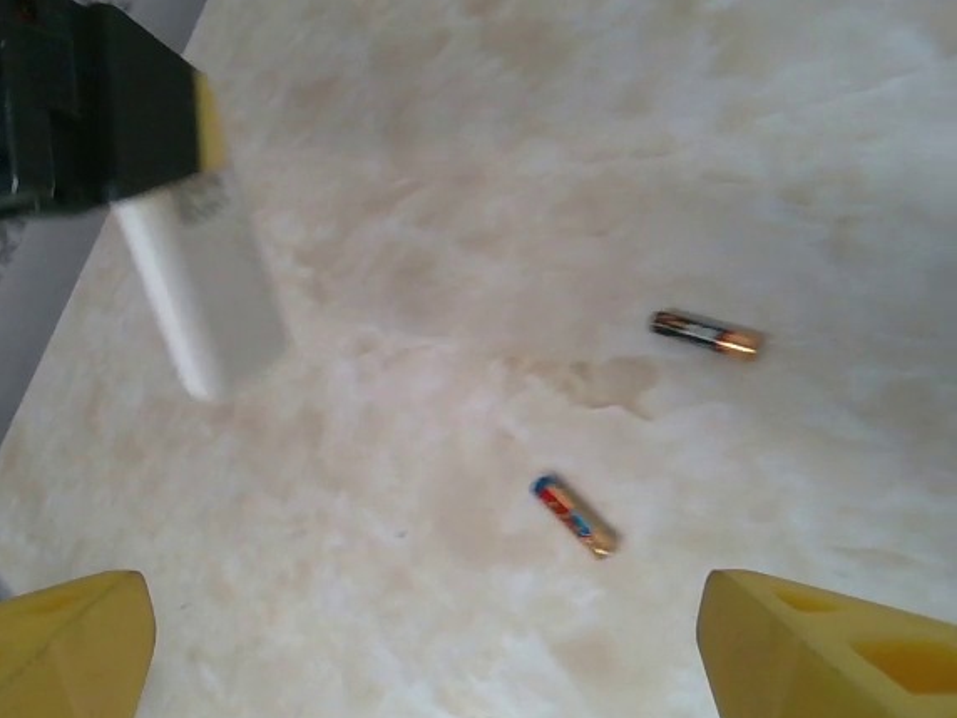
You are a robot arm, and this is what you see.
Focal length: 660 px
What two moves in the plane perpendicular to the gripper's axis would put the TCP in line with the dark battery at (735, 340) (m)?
right: 0.126 meters, down: 0.036 meters
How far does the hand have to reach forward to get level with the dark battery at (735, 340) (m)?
0.169 meters
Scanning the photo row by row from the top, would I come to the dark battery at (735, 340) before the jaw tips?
yes
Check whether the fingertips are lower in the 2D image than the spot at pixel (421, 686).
no
